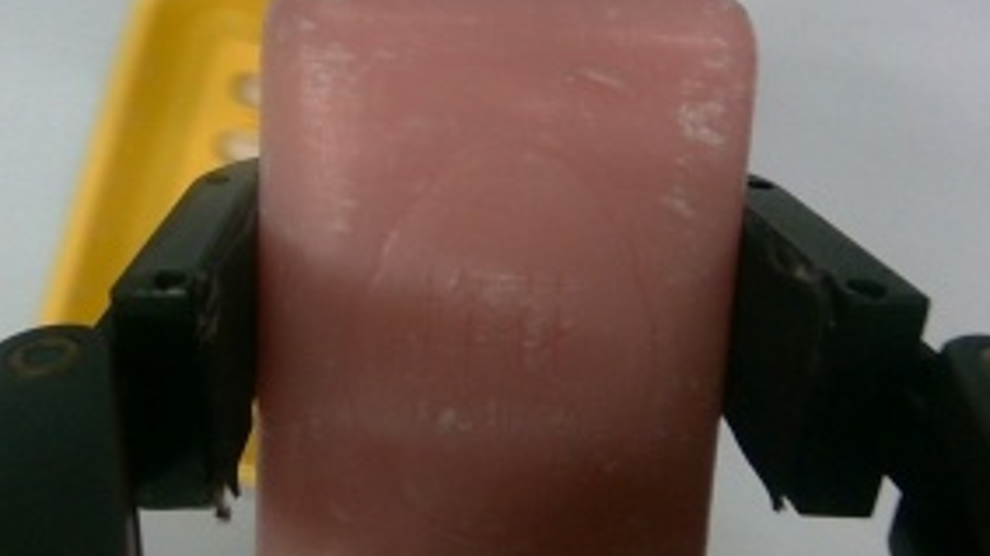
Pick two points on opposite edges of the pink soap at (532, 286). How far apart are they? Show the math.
Physical size: about 4.3 cm
Edges: (264, 286), (729, 286)
Apparent size = 729 - 264 = 465 px
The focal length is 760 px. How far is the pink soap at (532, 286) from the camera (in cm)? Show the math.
Distance = focal length * physical size / apparent size = 760 * 4.3 / 465 = 7.0 cm
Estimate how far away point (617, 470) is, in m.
0.070
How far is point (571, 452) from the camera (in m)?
0.069
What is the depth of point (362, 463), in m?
0.070
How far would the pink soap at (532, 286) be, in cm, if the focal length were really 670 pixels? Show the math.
Distance = focal length * physical size / apparent size = 670 * 4.3 / 465 = 6.2 cm
